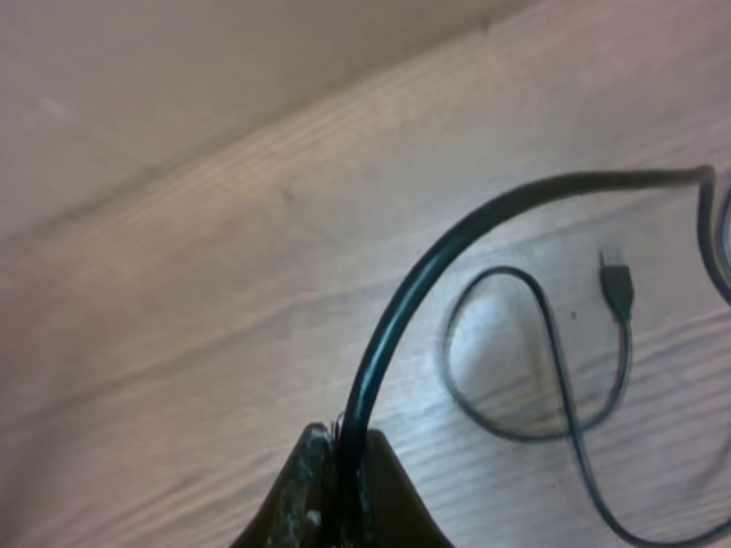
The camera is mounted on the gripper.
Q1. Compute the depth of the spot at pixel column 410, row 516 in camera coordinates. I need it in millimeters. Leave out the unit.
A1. 61

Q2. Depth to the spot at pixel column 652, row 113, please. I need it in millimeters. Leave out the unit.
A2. 338

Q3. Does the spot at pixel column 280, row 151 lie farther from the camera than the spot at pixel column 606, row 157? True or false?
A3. true

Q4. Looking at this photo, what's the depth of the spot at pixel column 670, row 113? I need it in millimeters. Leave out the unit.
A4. 335

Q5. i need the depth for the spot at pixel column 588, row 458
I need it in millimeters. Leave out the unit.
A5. 320

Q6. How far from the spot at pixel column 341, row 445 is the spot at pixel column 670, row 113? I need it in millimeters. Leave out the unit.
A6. 356

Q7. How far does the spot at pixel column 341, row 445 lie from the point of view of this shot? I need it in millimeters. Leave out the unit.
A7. 83

